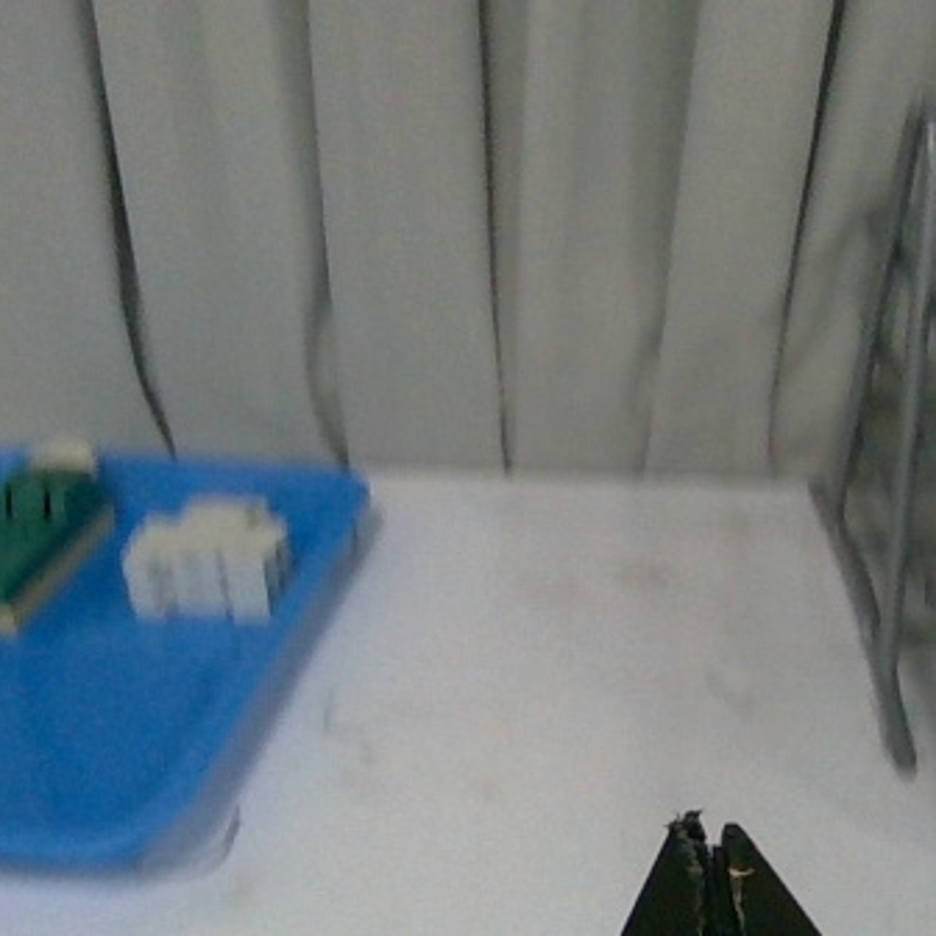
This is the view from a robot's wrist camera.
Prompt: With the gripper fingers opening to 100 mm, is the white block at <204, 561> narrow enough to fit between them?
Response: Yep.

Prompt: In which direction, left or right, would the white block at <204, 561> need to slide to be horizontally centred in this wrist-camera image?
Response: right

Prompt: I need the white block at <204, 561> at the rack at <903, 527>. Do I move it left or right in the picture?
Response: right

